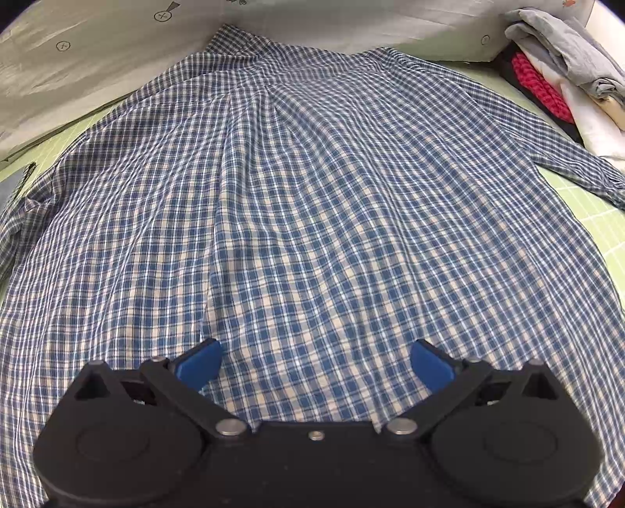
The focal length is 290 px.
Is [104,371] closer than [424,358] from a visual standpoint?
Yes

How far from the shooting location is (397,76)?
0.32 m

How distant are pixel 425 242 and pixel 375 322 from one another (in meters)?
0.07

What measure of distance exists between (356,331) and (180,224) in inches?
5.53

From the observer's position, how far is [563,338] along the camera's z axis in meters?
0.14

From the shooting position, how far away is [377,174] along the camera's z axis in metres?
0.21

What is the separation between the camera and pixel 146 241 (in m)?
0.18

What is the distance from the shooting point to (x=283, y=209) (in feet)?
0.65

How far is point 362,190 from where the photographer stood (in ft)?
0.67

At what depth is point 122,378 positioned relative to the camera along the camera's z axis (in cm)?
7.2

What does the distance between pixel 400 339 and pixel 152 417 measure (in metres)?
0.13

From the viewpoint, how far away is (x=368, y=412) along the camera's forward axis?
0.13 meters

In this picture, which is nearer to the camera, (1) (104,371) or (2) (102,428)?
(2) (102,428)

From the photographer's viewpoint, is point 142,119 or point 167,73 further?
point 167,73

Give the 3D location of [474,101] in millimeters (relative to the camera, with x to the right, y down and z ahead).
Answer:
(171, -186, 247)

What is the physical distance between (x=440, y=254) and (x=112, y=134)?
0.33 metres

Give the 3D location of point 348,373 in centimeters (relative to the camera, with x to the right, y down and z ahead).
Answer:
(1.5, 5.3, 14.3)
